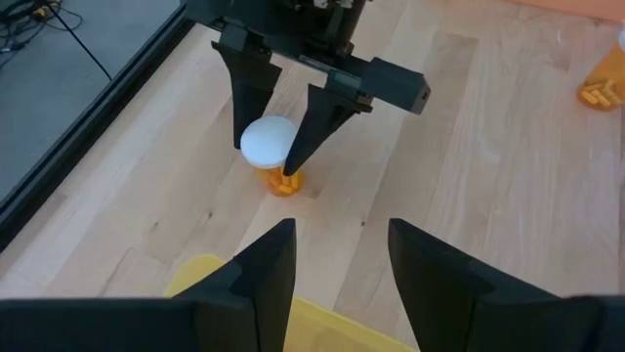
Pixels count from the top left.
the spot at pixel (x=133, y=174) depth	0.32 m
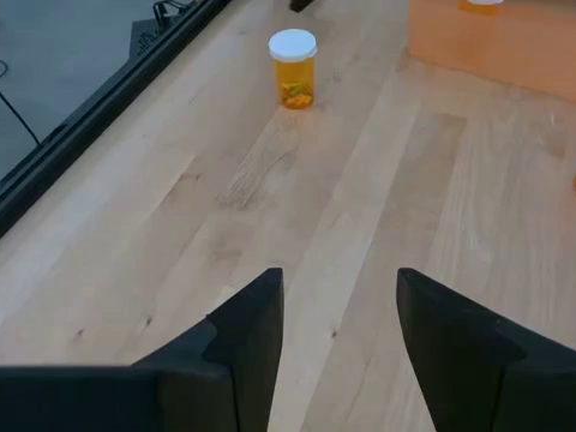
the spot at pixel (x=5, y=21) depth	2.21 m
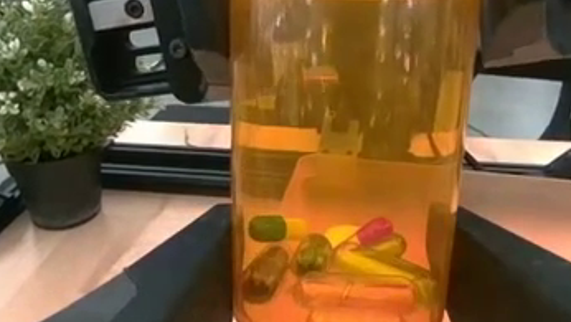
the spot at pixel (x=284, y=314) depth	0.09 m
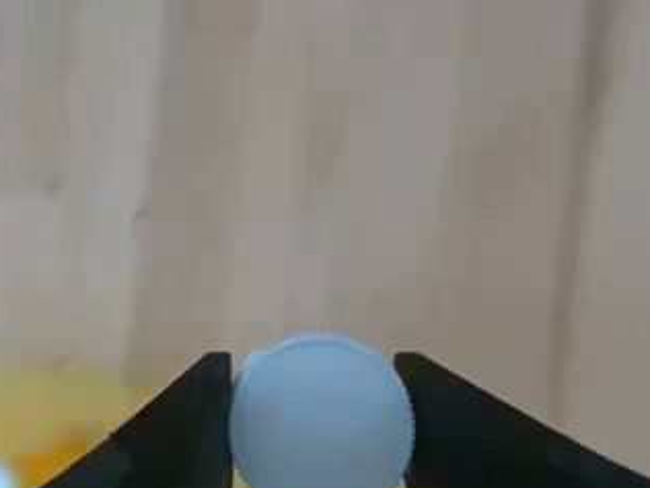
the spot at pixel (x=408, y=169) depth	0.29 m
